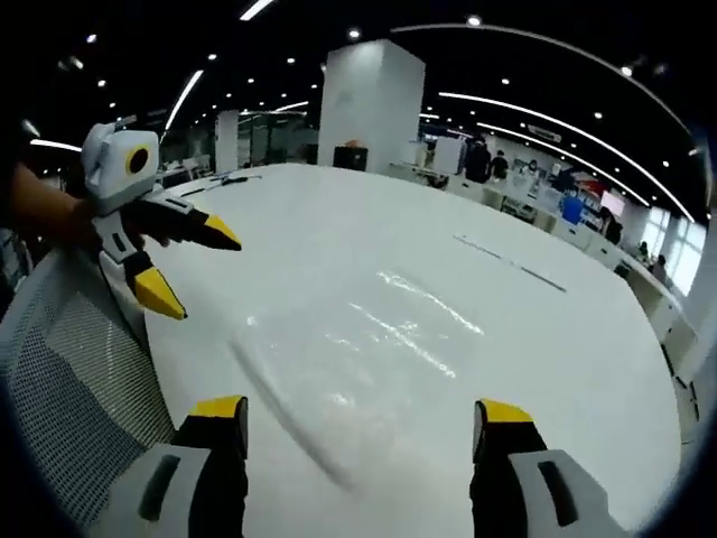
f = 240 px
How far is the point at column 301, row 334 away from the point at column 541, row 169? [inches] 257.1
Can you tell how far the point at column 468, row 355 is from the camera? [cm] 22.7
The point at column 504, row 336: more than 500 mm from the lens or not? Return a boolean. False
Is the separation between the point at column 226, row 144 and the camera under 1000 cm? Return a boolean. True
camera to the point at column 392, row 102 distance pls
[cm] 221.8
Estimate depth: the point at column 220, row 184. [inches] 36.7
